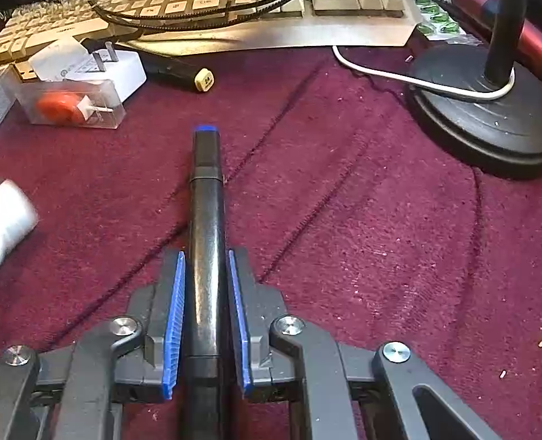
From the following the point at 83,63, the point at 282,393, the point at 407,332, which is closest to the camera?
the point at 282,393

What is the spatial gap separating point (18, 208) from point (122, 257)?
6.0 cm

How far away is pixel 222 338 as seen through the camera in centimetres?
10.9

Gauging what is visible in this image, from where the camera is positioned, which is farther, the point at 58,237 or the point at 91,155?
the point at 91,155

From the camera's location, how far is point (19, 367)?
0.058 metres

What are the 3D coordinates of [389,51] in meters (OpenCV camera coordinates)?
(0.087, -0.111, 0.212)

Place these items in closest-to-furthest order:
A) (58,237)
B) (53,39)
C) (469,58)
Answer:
1. (58,237)
2. (469,58)
3. (53,39)

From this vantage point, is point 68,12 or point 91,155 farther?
point 68,12

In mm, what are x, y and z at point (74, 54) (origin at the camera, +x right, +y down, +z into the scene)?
(-148, -126, 215)

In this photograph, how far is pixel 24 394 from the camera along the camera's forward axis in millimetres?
53

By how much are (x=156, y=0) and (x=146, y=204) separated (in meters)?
0.201

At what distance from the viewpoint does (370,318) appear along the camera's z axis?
0.120 metres

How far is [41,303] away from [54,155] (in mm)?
100

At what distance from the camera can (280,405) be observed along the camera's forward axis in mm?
105

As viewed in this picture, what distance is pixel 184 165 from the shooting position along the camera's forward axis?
0.169 meters

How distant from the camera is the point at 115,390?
0.066 metres

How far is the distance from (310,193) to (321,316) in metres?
0.056

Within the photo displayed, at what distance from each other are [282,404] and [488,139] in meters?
0.145

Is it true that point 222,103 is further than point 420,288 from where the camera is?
Yes

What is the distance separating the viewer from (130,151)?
0.584ft

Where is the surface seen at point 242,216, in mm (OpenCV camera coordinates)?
(-12, -1, 149)

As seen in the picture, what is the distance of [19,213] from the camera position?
0.136 m

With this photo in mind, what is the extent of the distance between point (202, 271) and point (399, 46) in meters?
0.204
